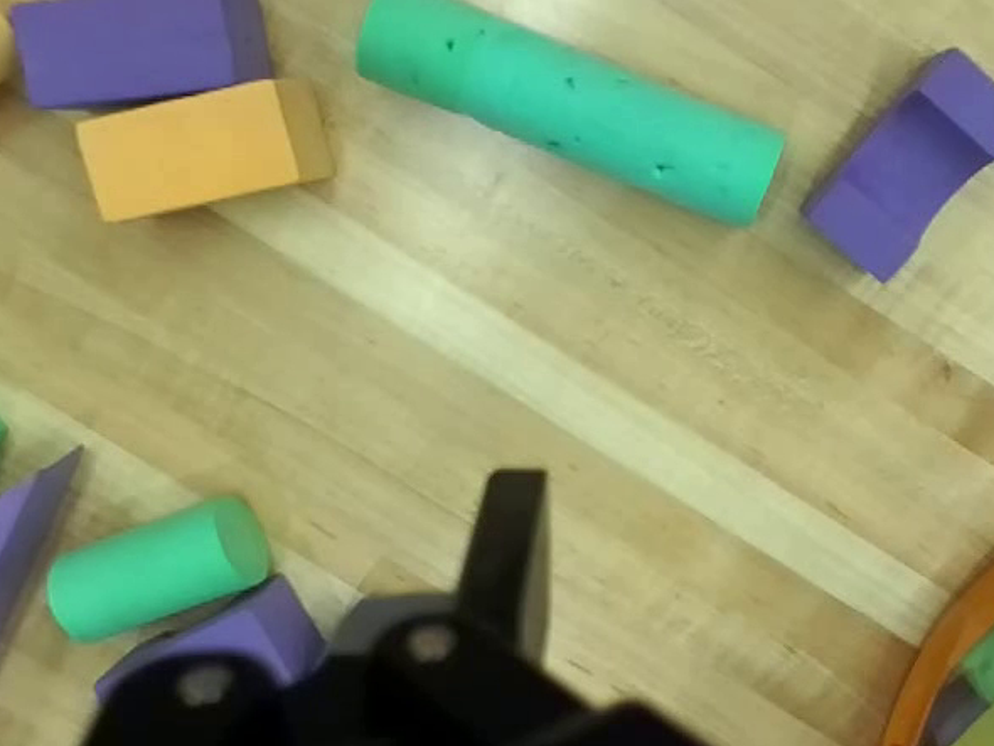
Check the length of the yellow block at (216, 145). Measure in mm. 86
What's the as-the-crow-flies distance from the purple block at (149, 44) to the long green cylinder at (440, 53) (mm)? 104
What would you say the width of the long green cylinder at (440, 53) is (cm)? 3.7
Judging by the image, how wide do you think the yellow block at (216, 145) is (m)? 0.038
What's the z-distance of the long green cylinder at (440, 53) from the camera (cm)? 44.2
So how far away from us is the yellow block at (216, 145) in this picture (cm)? 44.8
